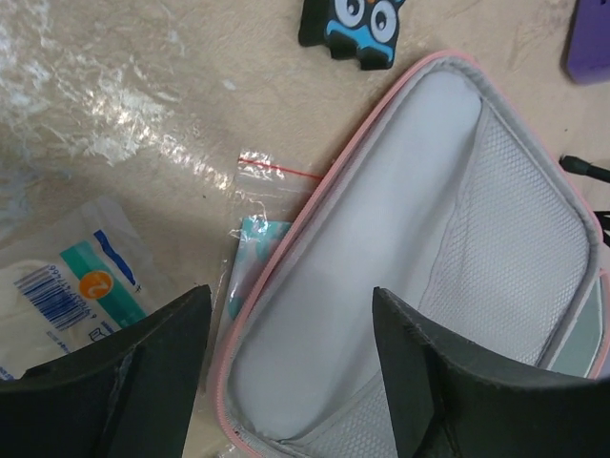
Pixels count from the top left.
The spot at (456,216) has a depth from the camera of 22 cm.
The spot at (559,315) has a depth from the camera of 27 cm.
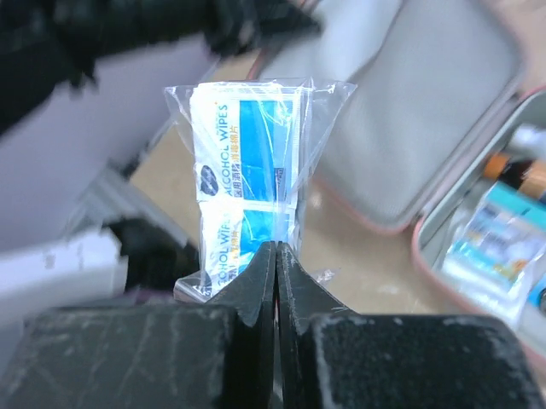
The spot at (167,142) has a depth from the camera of 62 cm.
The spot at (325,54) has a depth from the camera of 30 cm.
